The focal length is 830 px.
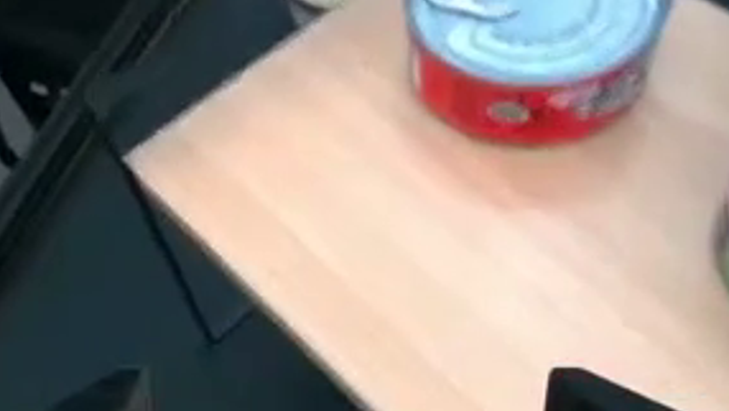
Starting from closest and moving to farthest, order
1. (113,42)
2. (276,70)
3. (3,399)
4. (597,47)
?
(597,47) < (276,70) < (3,399) < (113,42)

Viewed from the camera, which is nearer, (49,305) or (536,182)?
(536,182)

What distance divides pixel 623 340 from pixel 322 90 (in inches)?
5.56

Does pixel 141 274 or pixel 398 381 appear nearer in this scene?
pixel 398 381

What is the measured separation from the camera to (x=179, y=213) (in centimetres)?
29.0

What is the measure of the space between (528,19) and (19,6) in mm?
926

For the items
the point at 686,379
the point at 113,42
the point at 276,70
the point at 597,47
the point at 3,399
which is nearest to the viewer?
the point at 686,379

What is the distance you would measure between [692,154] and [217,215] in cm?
15.9

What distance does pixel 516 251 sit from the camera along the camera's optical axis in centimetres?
26.9

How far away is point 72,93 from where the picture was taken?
52.5 cm

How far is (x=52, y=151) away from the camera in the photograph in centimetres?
49.9

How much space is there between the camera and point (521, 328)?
0.253 metres

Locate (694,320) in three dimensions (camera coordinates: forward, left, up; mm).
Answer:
(250, -95, -34)

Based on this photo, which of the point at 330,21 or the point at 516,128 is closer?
the point at 516,128

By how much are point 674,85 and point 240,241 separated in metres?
0.159

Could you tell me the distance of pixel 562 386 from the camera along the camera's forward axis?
0.104 m

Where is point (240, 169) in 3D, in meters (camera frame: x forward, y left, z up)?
(0.299, 0.046, 0.013)

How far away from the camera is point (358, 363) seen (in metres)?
0.251

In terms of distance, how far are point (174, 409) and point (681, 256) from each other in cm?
25.8

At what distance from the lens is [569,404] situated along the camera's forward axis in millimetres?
100

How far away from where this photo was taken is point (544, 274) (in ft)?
0.865

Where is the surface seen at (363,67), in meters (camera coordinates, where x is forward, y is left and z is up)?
(0.322, 0.002, 0.052)

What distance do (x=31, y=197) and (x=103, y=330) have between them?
104 millimetres
